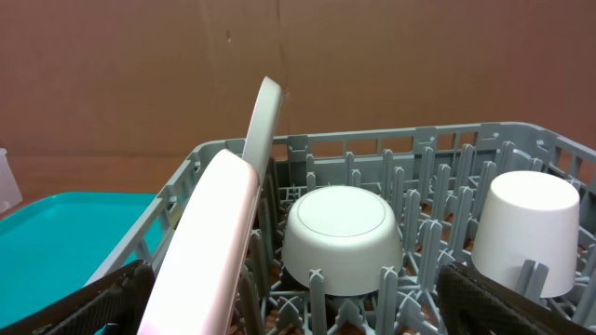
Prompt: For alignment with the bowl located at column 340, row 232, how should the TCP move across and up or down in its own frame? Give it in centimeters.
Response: The in-plane displacement from the gripper axis to the bowl located at column 340, row 232 amounts to 3.7 cm right and 8.3 cm down.

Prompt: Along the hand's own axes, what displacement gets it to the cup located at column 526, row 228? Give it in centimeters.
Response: The fingertips will meet the cup located at column 526, row 228 after a gripper-frame move of 17.6 cm right, 6.7 cm down and 11.8 cm forward.

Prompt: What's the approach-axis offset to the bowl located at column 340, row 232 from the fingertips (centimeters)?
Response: Approximately 13.5 cm.

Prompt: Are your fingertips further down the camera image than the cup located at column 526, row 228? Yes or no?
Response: Yes.

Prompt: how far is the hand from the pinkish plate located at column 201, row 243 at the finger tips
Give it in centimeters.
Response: I estimate 3.6 cm.

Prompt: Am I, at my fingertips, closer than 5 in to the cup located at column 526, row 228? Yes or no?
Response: no

